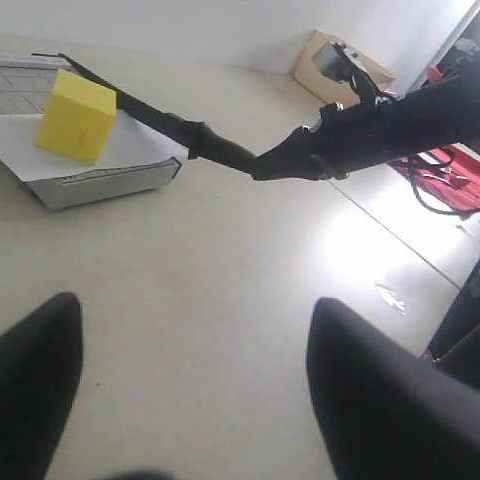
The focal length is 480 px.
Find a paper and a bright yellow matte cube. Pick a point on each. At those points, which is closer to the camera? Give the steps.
Paper: at (132, 145), depth ≈ 55.7 cm
Bright yellow matte cube: at (79, 117), depth ≈ 45.5 cm
Compare the depths: 45.5 < 55.7
Closer to the camera: bright yellow matte cube
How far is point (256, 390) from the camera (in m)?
0.412
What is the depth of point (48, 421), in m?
0.097
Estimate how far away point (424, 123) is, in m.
0.426
